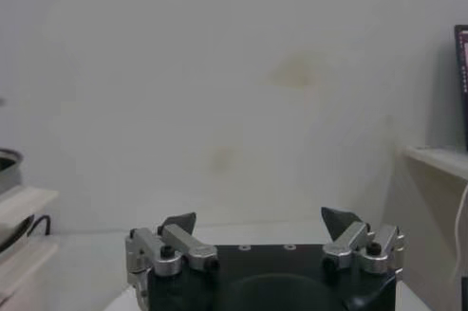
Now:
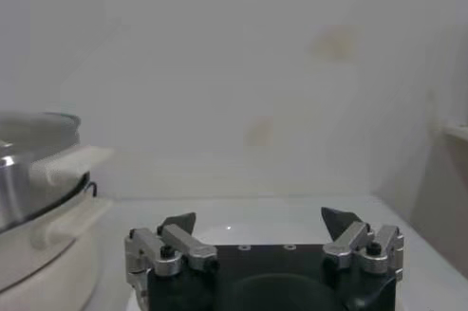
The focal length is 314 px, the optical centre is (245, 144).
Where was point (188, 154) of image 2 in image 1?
[150, 182]
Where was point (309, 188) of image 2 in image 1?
[276, 213]
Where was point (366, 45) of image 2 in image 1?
[327, 71]
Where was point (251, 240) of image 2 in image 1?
hidden
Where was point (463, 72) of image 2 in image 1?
[419, 97]
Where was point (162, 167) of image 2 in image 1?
[122, 196]
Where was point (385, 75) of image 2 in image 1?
[346, 100]
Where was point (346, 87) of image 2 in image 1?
[309, 112]
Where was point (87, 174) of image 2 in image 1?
[31, 218]
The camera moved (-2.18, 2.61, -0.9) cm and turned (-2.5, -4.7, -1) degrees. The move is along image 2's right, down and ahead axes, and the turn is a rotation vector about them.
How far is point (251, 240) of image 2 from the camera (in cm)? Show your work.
In image 1: hidden, so can't triangulate
Depth ≈ 51.1 cm
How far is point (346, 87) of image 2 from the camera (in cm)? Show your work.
In image 1: (309, 112)
Lens distortion: small
Corrected for the turn = (309, 112) rotated by (2.5, 4.7, 1) degrees = (337, 99)
Parallax in y = 99 − 87 = 12 px
Pixels from centre = 99 − 144 = -45 px
Depth = (focal length × move down − pixels from centre × move ahead) ÷ parallax = (314 × 2.61 − (-45) × (-0.9)) ÷ 12 = (819.54 − 40.5) ÷ 12 = 779.04 ÷ 12 = 64.9 cm
